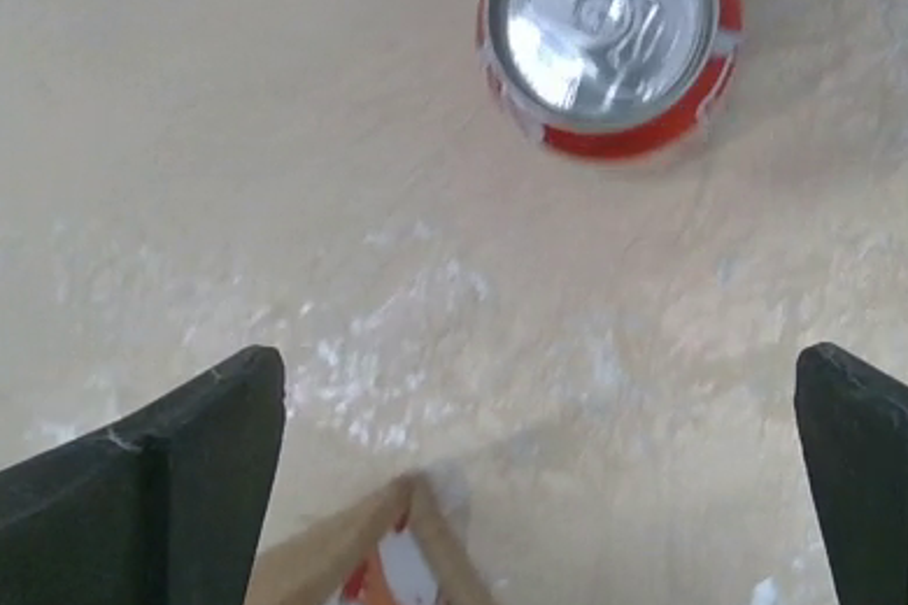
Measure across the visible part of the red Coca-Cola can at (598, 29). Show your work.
Real span ≈ 6.2 cm
Edge pixels: (478, 29), (741, 29)
Span in pixels = 741 - 478 = 263 px
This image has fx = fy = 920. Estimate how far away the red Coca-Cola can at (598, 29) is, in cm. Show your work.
Depth = focal length × real span / span in pixels = 920 × 6.2 / 263 = 21.7 cm
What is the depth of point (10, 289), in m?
0.367
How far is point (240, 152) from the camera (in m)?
0.349
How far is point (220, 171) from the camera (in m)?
0.350
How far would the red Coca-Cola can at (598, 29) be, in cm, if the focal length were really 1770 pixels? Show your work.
Depth = focal length × real span / span in pixels = 1770 × 6.2 / 263 = 41.7 cm
